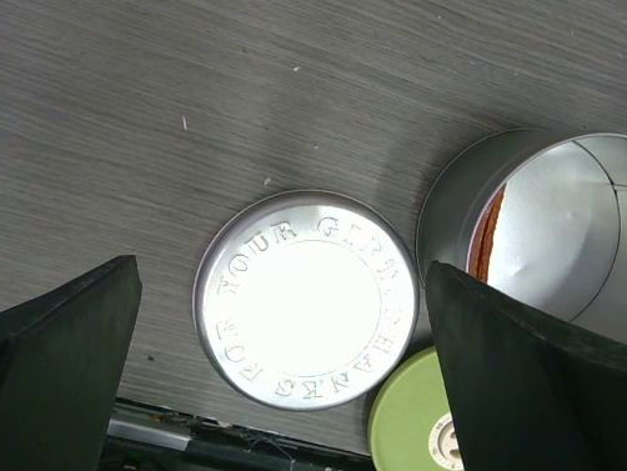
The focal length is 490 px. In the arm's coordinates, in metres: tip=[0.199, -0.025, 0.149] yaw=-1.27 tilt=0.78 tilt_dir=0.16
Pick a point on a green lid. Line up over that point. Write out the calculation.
Green lid: pixel (411, 432)
Going straight down, the gripper lands at: (252, 218)
Error right in the image ≈ 0.101 m
Error up in the image ≈ -0.137 m
Image right, in the arm's axes = (cos(yaw), sin(yaw)) = (cos(-1.27), sin(-1.27)) = (0.296, -0.955)
Image up, in the arm's axes = (-sin(yaw), cos(yaw)) = (0.955, 0.296)
Move = error right * image right + error up * image up = 0.101 * (0.296, -0.955) + (-0.137) * (0.955, 0.296) = (-0.101, -0.137) m
Target = tip + move = (0.199, -0.025) + (-0.101, -0.137) = (0.098, -0.162) m
Length of the move = sqrt((-0.101)^2 + (-0.137)^2) = 0.170 m
Lined up to begin with (within 0.02 m)? 0.170 >= 0.02, so no
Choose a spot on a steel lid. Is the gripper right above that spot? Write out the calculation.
Steel lid: pixel (306, 289)
Going straight down, the gripper lands at: (252, 218)
Error right in the image ≈ 0.031 m
Error up in the image ≈ -0.041 m
Image right, in the arm's axes = (cos(yaw), sin(yaw)) = (cos(-1.27), sin(-1.27)) = (0.296, -0.955)
Image up, in the arm's axes = (-sin(yaw), cos(yaw)) = (0.955, 0.296)
Move = error right * image right + error up * image up = 0.031 * (0.296, -0.955) + (-0.041) * (0.955, 0.296) = (-0.030, -0.042) m
Target = tip + move = (0.199, -0.025) + (-0.030, -0.042) = (0.169, -0.067) m
Length of the move = sqrt((-0.030)^2 + (-0.042)^2) = 0.052 m
Lined up (within 0.02 m)? 0.052 >= 0.02, so no
